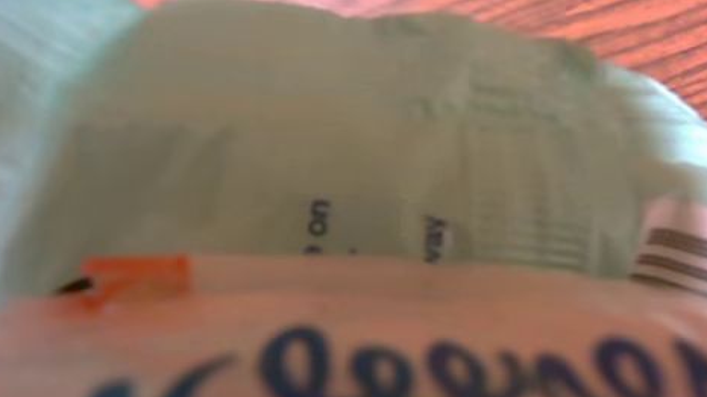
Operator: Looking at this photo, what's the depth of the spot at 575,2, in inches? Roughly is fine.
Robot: approx. 8 inches
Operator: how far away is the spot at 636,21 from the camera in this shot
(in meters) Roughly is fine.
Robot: approx. 0.21 meters
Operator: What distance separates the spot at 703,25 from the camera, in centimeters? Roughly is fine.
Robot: approx. 21 centimeters
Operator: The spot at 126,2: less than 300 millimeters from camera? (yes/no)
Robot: yes
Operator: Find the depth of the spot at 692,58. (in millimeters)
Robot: approx. 211 millimeters
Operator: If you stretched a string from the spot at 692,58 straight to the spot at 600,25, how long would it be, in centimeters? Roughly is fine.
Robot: approx. 5 centimeters
